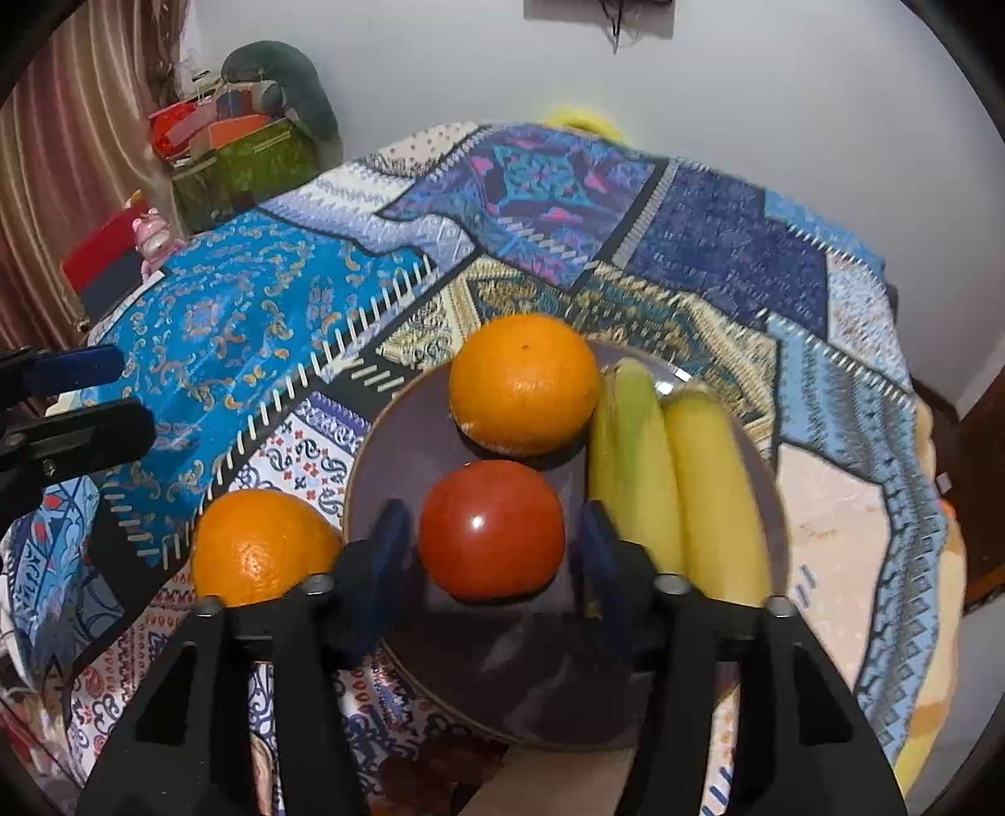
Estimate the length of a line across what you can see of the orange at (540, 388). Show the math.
Actual size ≈ 6.2 cm
Endpoints: (450, 370), (597, 400)
Size in the image = √((597 − 450)² + (400 − 370)²) = 150 px
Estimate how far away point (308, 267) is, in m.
0.245
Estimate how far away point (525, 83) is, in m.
0.822
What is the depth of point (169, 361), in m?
0.192
